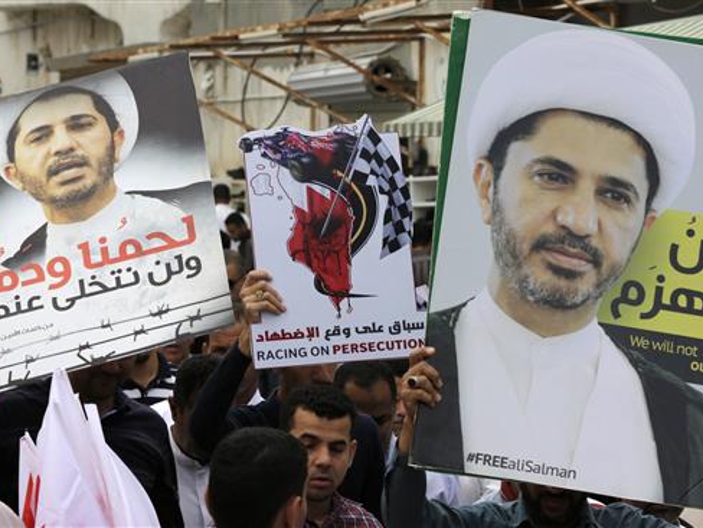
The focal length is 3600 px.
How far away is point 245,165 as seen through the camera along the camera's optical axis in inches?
478

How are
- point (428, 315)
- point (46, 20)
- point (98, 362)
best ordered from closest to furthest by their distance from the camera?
point (428, 315)
point (98, 362)
point (46, 20)

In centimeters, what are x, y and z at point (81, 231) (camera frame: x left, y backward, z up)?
(81, -1082, 10)

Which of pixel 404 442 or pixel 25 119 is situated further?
pixel 25 119

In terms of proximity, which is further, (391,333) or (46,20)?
(46,20)

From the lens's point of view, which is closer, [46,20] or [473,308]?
[473,308]

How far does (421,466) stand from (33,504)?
3.11 ft

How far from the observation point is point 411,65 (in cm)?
4512

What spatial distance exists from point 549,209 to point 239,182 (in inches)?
1745

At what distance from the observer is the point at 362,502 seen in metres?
11.5

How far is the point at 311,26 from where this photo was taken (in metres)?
41.1

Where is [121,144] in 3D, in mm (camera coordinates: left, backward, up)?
(696, -10909, 360)

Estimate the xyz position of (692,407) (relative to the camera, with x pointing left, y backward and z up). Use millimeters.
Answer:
(-848, -8958, -357)

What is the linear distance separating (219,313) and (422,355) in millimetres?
1992

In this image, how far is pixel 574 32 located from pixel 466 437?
1061mm

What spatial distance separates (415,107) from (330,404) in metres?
33.6

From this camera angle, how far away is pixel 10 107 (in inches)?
432

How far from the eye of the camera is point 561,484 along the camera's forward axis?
8834 mm

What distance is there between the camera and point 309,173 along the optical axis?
1226cm

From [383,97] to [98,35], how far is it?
21.9m

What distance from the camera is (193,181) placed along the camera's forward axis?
35.8ft

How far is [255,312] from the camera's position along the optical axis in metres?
11.4

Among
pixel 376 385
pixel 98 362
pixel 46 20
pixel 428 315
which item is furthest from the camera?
pixel 46 20
